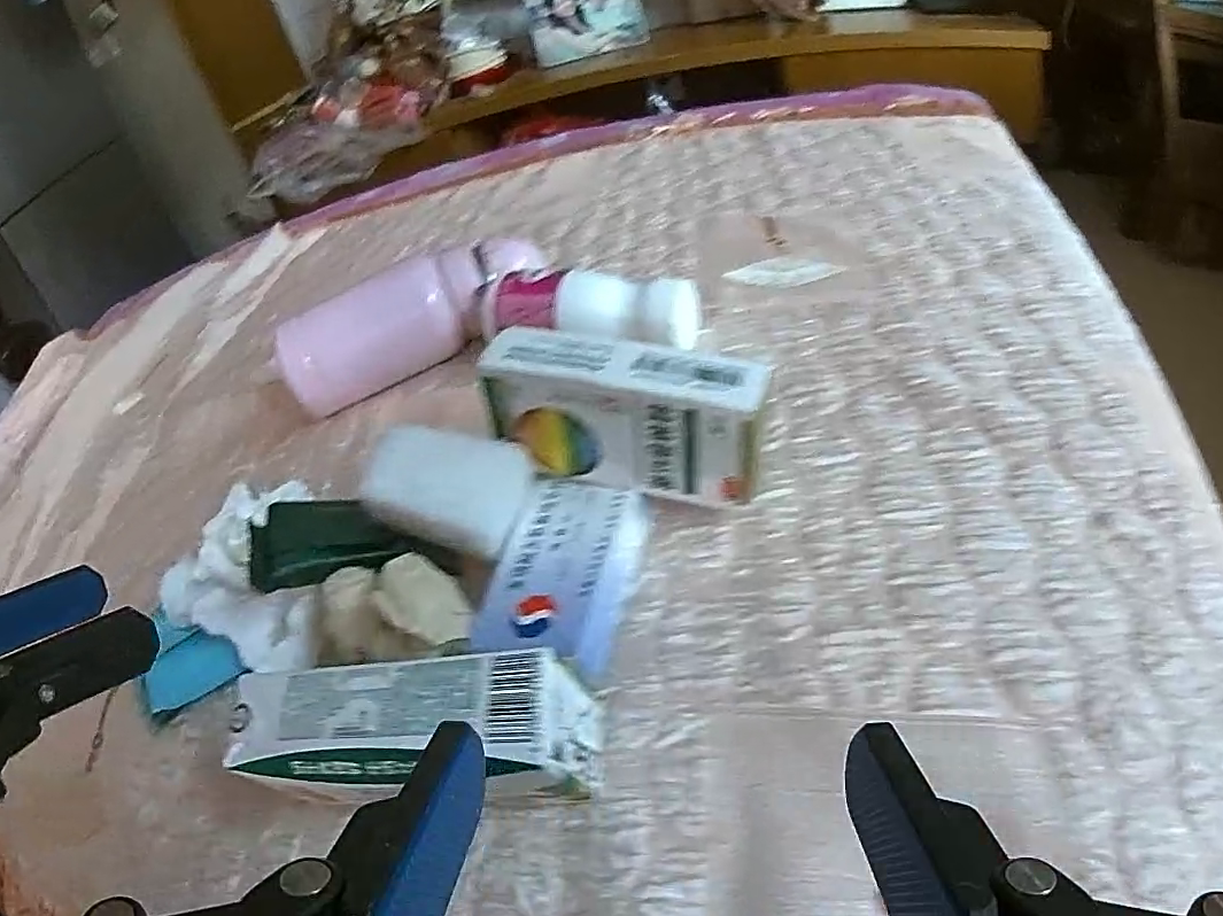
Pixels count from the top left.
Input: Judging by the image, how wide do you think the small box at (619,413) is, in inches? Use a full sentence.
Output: Width-wise, the small box at (619,413) comes in at 2.1 inches.
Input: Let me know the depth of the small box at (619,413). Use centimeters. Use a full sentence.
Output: In this image, the depth of the small box at (619,413) is roughly 23.2 centimeters.
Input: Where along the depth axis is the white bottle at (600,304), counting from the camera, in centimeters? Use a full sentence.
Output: Relative to the camera, the white bottle at (600,304) sits at a depth of 31.5 centimeters.
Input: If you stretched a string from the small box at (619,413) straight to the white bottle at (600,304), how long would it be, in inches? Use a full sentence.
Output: Taking depth into account, the small box at (619,413) and the white bottle at (600,304) are 4.3 inches apart.
